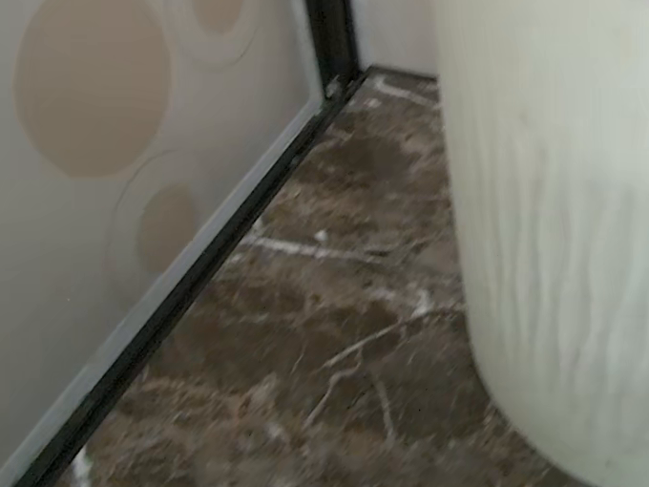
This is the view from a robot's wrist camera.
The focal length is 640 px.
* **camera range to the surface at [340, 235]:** 438 mm
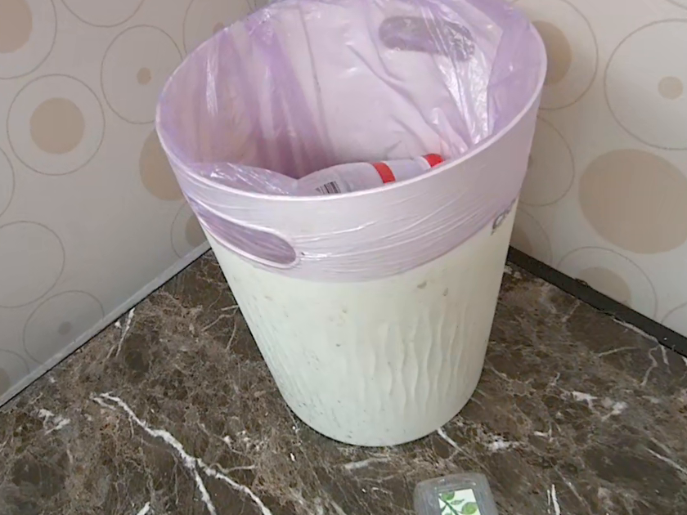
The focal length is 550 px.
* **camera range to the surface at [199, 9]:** 637 mm
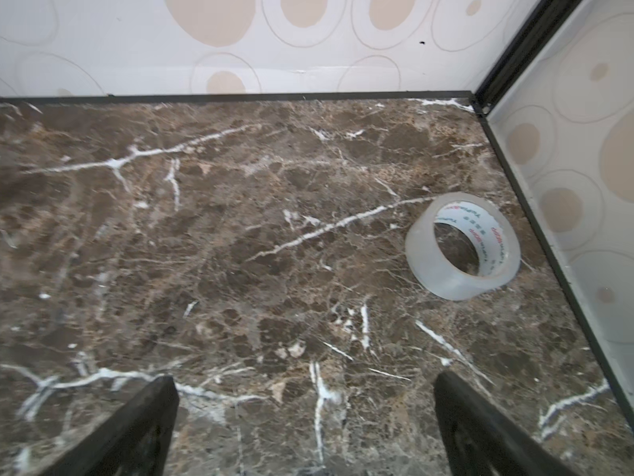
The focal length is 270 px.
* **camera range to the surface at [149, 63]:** 351 mm
